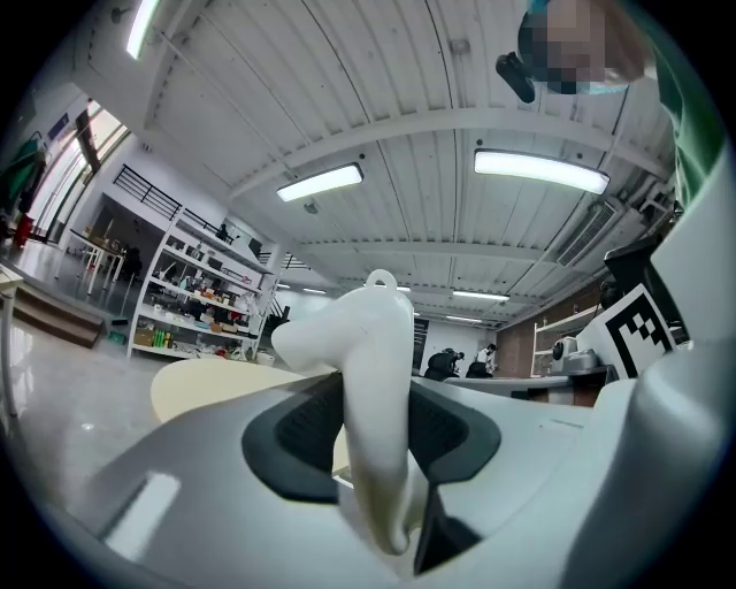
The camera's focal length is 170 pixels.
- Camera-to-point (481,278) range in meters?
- 3.39 metres.
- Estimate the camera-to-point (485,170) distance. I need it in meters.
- 1.01 metres.
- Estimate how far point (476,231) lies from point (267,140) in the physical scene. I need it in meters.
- 2.95 metres.
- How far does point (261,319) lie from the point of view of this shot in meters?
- 2.79 metres.
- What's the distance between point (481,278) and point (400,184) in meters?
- 2.83 metres.
